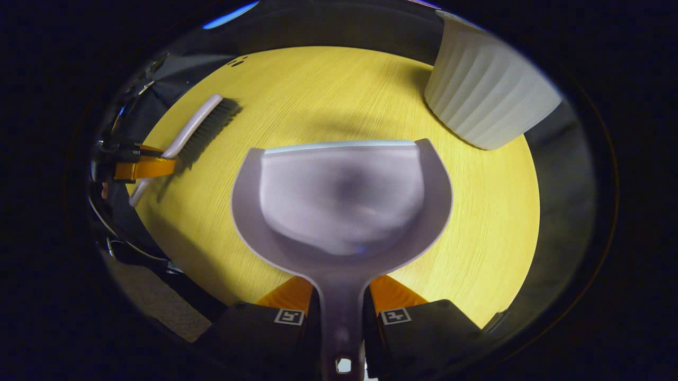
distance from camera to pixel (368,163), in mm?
It's roughly 178 millimetres from the lens.
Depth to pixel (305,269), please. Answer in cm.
12.2 centimetres from the camera.
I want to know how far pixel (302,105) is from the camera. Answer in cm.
Close to 21.5 centimetres.
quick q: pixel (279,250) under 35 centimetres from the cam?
Yes.
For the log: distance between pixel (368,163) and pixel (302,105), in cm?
approx 14.8 centimetres
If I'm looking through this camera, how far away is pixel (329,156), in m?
The camera is 0.180 metres from pixel (329,156).
